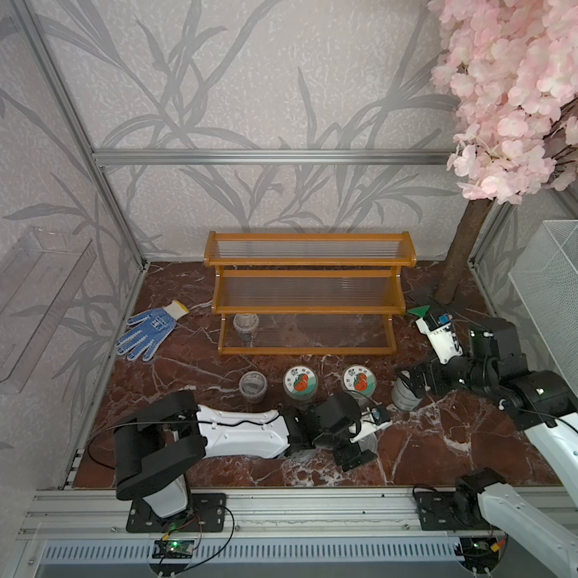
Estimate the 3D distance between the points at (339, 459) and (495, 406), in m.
0.329
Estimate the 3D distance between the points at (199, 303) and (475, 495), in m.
0.858
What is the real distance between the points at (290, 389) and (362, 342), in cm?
28.9
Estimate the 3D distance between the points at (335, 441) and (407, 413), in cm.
29.8
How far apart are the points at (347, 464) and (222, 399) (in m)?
0.364
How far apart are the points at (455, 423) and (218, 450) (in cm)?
65.2
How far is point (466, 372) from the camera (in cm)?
59.2
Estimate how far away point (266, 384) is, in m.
0.876
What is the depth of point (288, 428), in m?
0.595
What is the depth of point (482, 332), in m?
0.543
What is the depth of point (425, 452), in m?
0.833
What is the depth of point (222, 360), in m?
0.987
